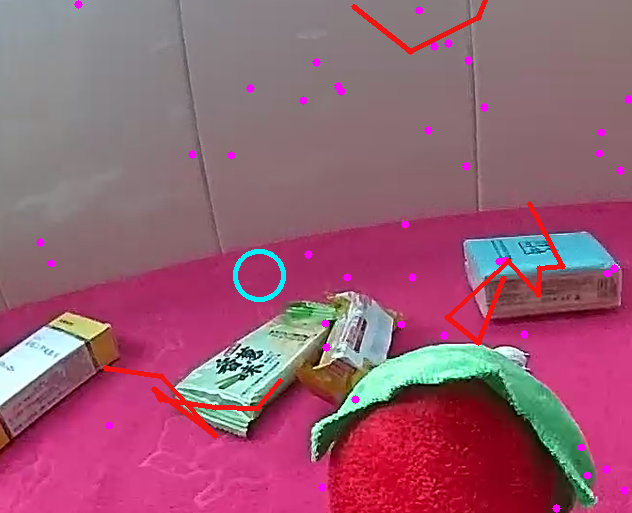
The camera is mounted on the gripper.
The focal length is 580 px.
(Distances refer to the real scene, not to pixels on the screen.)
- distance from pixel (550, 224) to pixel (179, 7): 308 mm
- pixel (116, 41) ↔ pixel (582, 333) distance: 360 mm
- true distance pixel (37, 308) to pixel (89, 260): 58 mm
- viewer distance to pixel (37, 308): 434 mm
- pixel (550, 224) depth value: 397 mm
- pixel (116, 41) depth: 384 mm
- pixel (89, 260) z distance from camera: 441 mm
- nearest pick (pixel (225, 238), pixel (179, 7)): Pixel (179, 7)
